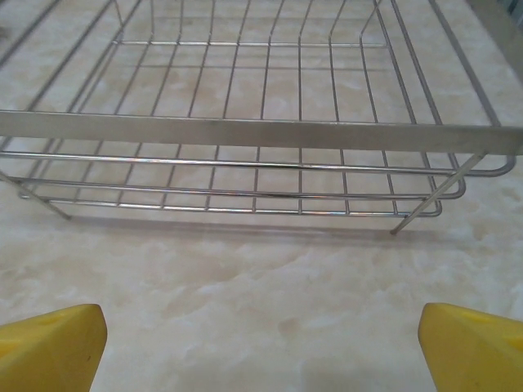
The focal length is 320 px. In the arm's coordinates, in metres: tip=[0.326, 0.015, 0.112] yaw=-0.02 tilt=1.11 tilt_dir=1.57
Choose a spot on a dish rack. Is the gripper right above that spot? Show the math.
Dish rack: pixel (239, 106)
Where the gripper would land: (269, 378)
Gap right in the image ~ -0.025 m
Gap up in the image ~ 0.227 m
Image right, in the arm's axes = (cos(yaw), sin(yaw)) = (cos(-0.02), sin(-0.02)) = (1.000, -0.020)
Image up, in the arm's axes = (-sin(yaw), cos(yaw)) = (0.020, 1.000)
Move = gap right * image right + gap up * image up = -0.025 * (1.000, -0.020) + 0.227 * (0.020, 1.000) = (-0.020, 0.228) m
Target = tip + move = (0.326, 0.015) + (-0.020, 0.228) = (0.306, 0.243) m
Length of the move = sqrt((-0.020)**2 + 0.228**2) = 0.229 m
Lined up (within 0.02 m)? 0.229 >= 0.02, so no
